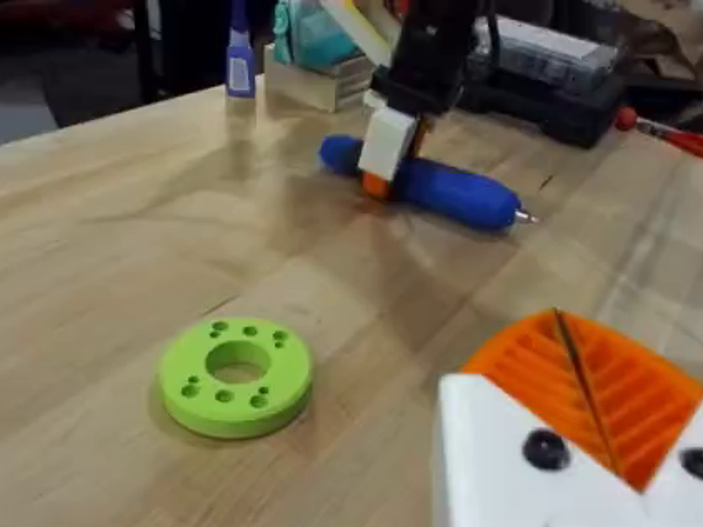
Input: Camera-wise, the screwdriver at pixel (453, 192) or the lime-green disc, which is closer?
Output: lime-green disc
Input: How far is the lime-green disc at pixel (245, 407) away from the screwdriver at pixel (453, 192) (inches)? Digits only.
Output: 11.8
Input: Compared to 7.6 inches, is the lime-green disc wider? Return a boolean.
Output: false
